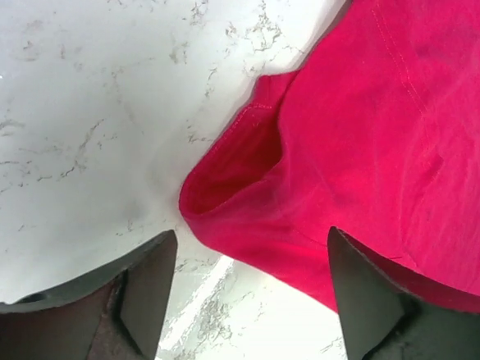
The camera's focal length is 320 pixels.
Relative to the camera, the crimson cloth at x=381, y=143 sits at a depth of 9.6 inches.
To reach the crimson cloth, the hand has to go right.
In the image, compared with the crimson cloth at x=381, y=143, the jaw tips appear lower.
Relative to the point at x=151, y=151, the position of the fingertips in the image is lower.
